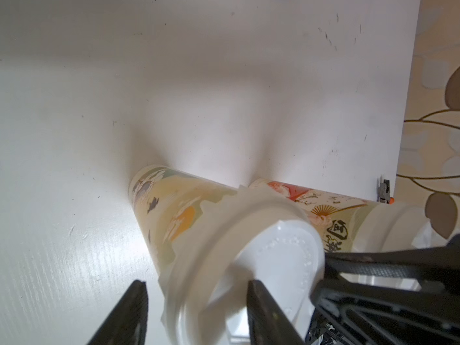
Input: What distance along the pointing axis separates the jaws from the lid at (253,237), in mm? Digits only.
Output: 12
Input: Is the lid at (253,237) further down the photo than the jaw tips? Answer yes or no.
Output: no
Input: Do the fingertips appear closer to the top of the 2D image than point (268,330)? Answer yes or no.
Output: yes
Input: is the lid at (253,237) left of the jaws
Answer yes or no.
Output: no
